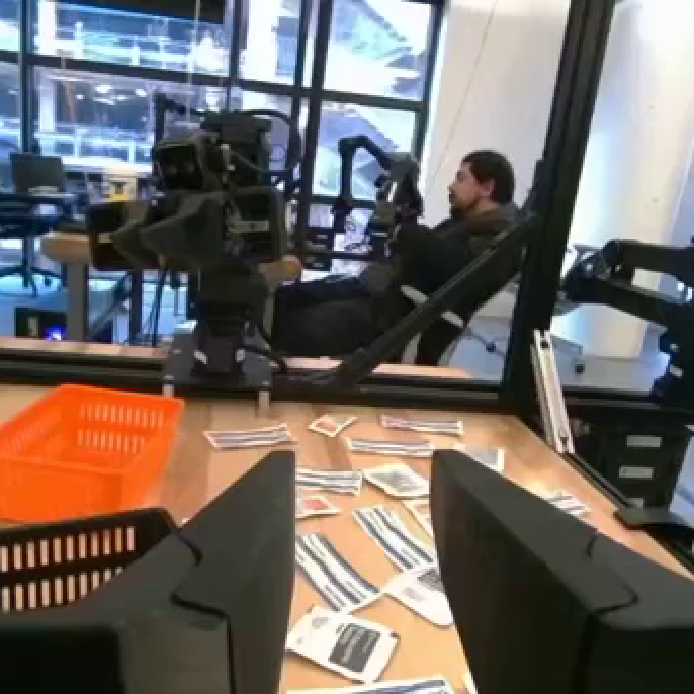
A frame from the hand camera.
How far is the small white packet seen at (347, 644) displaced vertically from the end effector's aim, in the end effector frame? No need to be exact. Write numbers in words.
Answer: down by twenty-two centimetres
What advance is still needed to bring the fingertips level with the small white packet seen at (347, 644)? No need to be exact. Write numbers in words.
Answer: twenty centimetres
